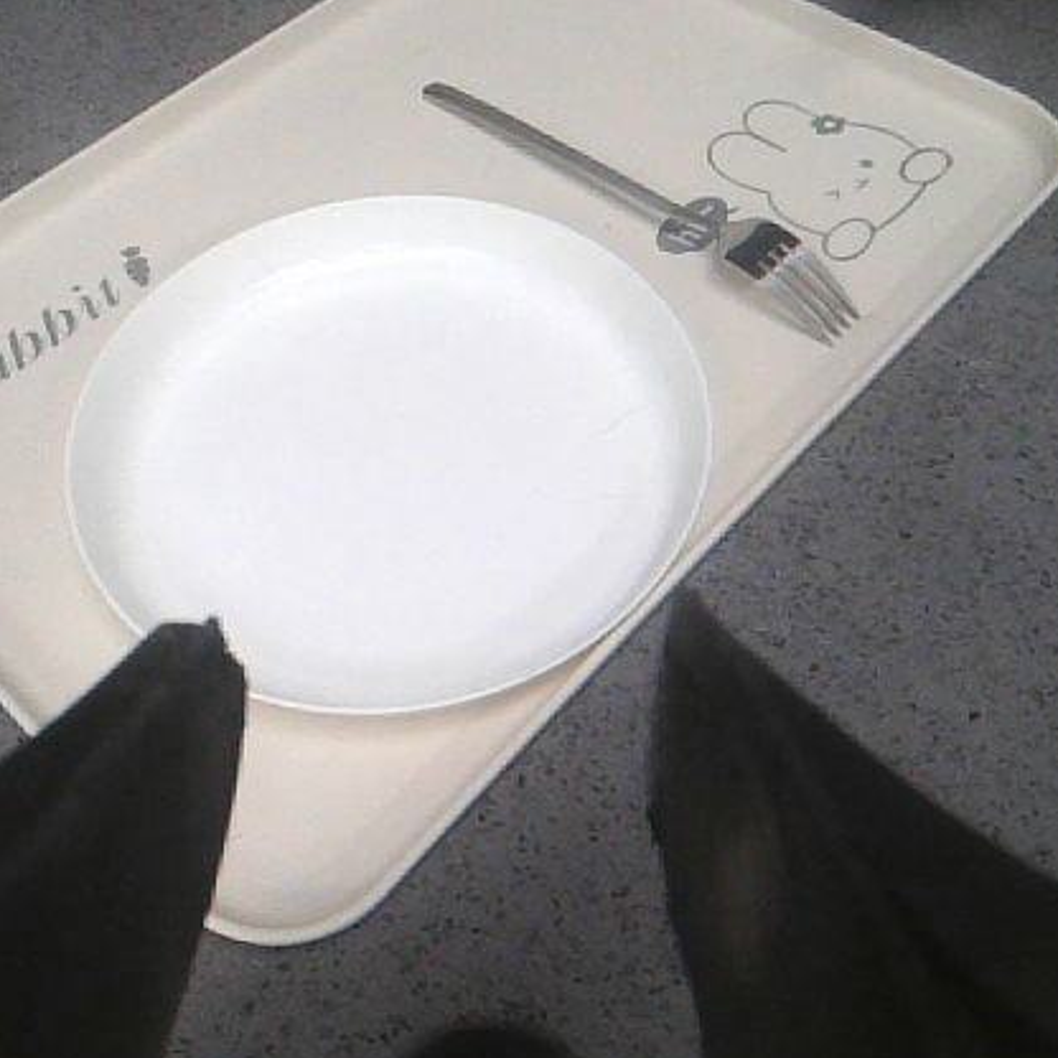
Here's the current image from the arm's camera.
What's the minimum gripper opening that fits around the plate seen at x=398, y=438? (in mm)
182 millimetres
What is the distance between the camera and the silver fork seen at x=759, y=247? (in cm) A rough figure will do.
40 centimetres
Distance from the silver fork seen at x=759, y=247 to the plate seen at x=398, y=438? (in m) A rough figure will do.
0.13 metres
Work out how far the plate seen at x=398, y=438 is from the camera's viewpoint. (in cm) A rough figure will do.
37 centimetres
